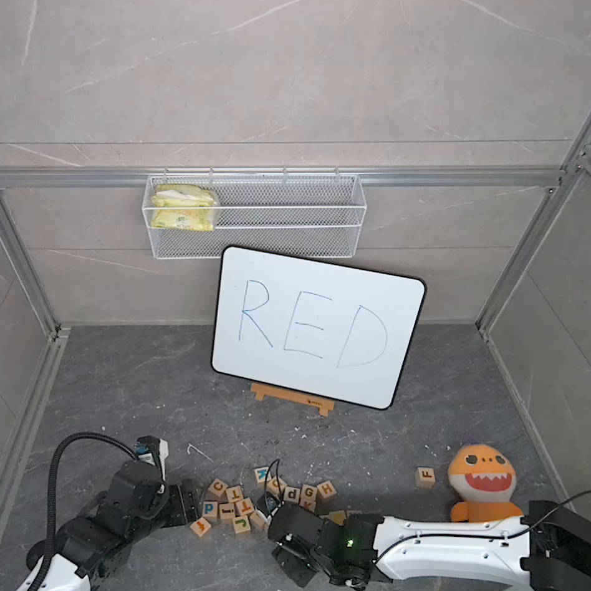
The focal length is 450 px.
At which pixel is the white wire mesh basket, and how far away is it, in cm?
(193, 215), 88.8 cm
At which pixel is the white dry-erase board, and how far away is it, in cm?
(287, 321), 98.1 cm
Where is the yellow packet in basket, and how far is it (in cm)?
(184, 208), 88.8 cm
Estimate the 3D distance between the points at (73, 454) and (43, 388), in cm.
22.9
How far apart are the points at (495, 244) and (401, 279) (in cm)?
36.5
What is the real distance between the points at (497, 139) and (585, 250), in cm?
28.5
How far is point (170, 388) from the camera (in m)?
1.105
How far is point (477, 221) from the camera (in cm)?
104.1
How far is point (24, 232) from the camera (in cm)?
106.3
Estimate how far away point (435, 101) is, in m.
0.841
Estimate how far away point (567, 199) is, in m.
0.963
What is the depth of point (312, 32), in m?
0.754
